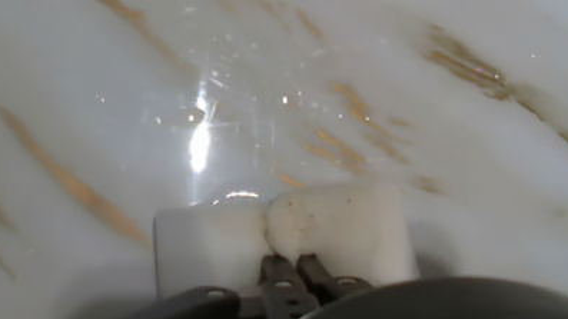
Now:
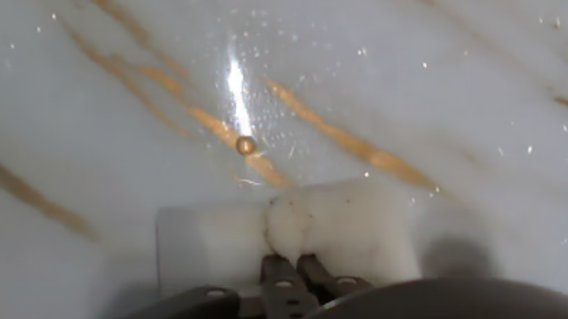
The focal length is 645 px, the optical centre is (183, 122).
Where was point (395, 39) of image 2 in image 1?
[137, 90]
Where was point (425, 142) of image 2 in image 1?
[145, 197]
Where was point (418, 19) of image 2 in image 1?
[163, 75]
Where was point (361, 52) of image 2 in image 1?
[100, 97]
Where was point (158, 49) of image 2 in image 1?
out of view
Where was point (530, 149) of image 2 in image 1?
hidden
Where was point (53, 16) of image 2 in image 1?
out of view
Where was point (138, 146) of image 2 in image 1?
out of view
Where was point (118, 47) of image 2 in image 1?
out of view
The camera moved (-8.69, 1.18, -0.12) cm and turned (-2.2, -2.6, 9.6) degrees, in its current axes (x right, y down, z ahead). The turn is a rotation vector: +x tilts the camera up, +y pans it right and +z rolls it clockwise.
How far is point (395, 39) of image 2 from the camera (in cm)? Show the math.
Match in image 1: (137, 90)
Lens distortion: small
With the camera's turn undone = (137, 90) rotated by (2.2, 2.6, -9.6) degrees = (159, 71)
Disparity in x = 159 - 395 = -236 px
Pixels from centre = 159 - 183 = -24 px
Depth = (focal length * move right - pixels from centre * move ahead) / disparity = (645 * (-8.69) - (-24) * (-0.12)) / (-236) = (-5605.05 - 2.88) / (-236) = -5607.93 / (-236) = 23.8 cm
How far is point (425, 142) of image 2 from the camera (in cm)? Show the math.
Match in image 1: (145, 197)
Lens distortion: small
With the camera's turn undone = (145, 197) rotated by (2.2, 2.6, -9.6) degrees = (185, 175)
Disparity in x = 185 - 425 = -240 px
Pixels from centre = 185 - 183 = 2 px
Depth = (focal length * move right - pixels from centre * move ahead) / disparity = (645 * (-8.69) - 2 * (-0.12)) / (-240) = (-5605.05 - (-0.24)) / (-240) = -5604.81 / (-240) = 23.4 cm
